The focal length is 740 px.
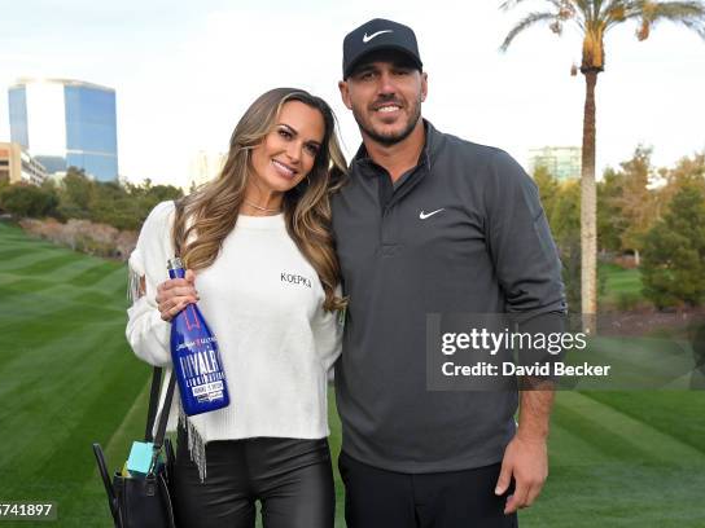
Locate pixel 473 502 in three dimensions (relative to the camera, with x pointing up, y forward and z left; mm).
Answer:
(-845, 2618, -428)

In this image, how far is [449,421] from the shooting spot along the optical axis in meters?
2.59

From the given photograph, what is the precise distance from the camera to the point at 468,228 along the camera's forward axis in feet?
8.40

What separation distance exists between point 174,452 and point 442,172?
4.73 ft

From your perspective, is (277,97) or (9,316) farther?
(9,316)

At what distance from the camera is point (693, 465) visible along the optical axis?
658 cm

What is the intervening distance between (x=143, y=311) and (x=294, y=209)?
2.27 ft

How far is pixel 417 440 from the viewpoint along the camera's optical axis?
8.50ft

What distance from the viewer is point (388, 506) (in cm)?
264

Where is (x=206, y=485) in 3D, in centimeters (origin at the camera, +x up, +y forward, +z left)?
(-80, 268, 53)

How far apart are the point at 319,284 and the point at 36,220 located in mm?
46671

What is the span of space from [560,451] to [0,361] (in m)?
9.85

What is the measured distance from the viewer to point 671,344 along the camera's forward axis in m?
15.3

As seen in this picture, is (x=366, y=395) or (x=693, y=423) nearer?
(x=366, y=395)

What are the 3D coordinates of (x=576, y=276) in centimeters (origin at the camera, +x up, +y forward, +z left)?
(-35, 2121, -641)

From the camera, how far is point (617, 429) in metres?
7.67

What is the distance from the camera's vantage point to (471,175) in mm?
2606

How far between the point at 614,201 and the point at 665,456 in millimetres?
33449

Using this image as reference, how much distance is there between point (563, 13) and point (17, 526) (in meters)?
17.5

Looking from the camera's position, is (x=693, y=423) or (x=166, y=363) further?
(x=693, y=423)

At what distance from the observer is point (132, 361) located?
12975mm

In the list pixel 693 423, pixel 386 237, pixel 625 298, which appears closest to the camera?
pixel 386 237

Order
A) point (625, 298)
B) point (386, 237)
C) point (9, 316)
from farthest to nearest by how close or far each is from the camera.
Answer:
point (625, 298)
point (9, 316)
point (386, 237)
